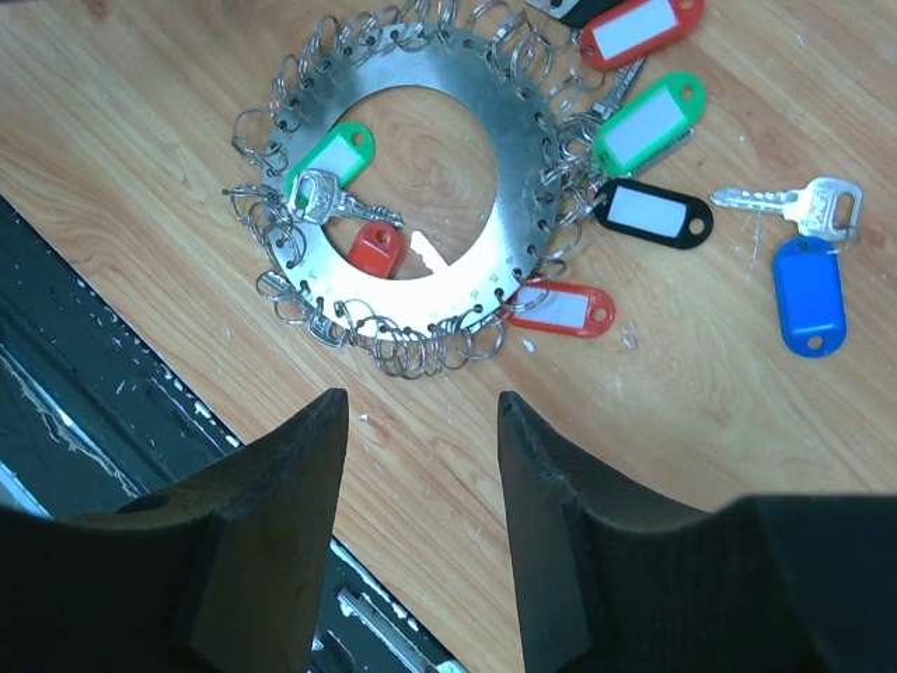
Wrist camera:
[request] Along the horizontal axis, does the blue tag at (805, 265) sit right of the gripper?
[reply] yes
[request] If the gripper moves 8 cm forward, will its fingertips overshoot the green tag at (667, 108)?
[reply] no
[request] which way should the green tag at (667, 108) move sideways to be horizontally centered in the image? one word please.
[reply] left
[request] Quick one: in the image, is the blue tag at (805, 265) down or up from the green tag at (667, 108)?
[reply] down
